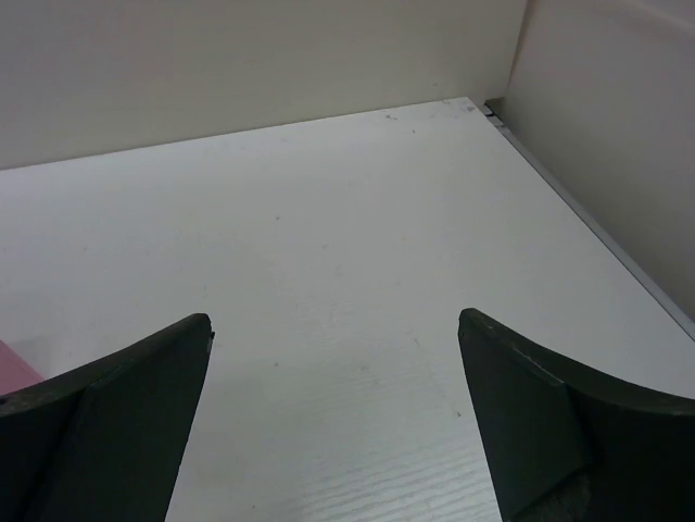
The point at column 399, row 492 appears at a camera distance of 23.6 centimeters.
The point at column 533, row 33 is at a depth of 49.8 centimeters.
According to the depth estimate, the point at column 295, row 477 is 24.3 centimeters from the camera.
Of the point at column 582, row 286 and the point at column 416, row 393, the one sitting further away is the point at column 582, row 286.
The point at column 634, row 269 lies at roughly 36.2 centimeters from the camera.
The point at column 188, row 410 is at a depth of 12.7 centimeters.
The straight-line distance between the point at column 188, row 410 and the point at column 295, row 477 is 14.1 centimeters.
